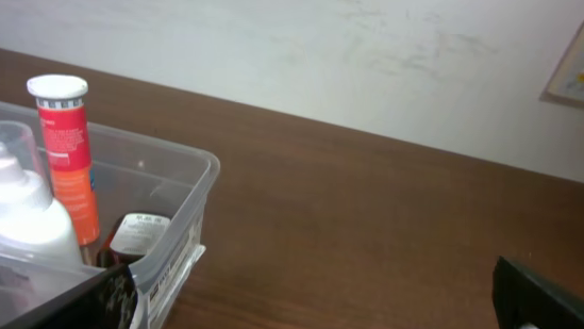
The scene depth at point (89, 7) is 58.3 cm.
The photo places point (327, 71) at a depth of 57.7 cm.
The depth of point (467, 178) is 53.9 cm.
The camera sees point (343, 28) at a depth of 53.9 cm.
